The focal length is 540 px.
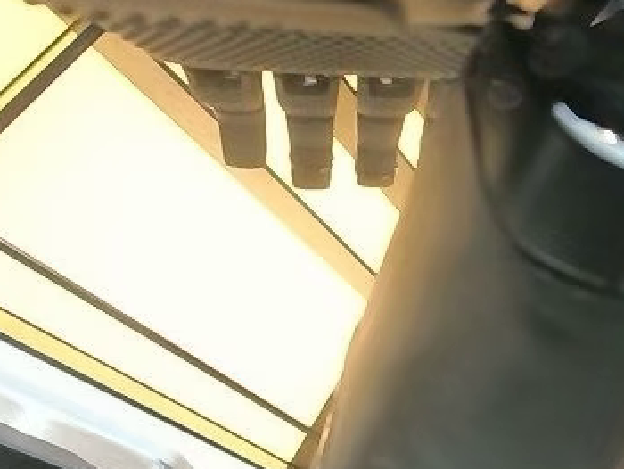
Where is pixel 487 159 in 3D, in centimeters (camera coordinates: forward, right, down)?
(6.0, 2.0, -0.8)

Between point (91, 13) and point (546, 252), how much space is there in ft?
0.194

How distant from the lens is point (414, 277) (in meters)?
0.072

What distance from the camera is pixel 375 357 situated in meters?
0.081

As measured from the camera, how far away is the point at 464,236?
64mm

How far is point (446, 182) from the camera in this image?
6.5cm

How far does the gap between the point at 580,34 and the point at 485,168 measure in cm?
1.7

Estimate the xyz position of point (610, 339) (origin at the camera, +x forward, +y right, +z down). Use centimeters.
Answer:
(6.1, 3.5, 1.3)

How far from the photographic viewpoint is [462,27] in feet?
0.189

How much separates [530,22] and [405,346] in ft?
0.145

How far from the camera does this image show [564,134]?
0.054m

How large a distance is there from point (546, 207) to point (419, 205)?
18 mm

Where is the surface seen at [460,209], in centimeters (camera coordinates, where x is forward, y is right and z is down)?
(6.4, 1.8, -0.3)

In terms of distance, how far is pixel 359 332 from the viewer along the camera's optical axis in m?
0.087

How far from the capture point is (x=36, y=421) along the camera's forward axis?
1.580 ft

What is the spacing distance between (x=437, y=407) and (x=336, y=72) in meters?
0.048

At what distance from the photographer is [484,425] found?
0.072m
